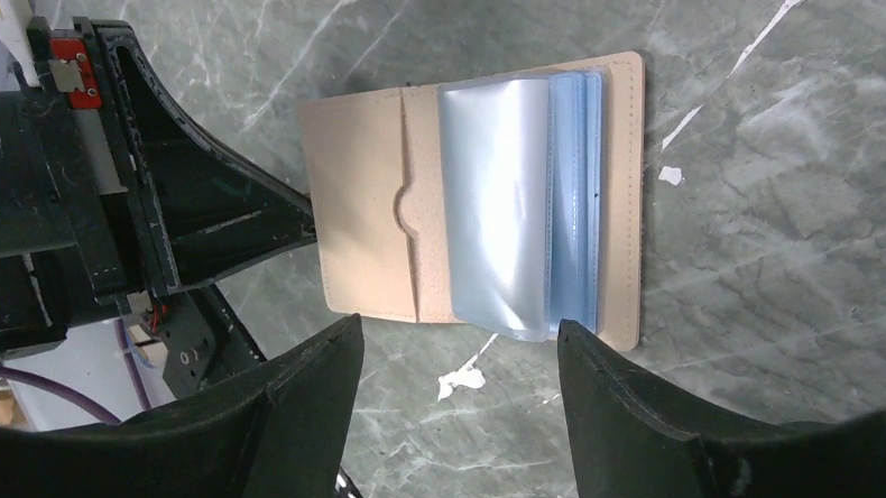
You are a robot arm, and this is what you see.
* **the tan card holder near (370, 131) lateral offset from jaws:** 4.2 centimeters left
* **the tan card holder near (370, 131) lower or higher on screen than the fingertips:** higher
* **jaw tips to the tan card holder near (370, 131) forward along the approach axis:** 10.3 centimeters
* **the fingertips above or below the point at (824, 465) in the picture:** above
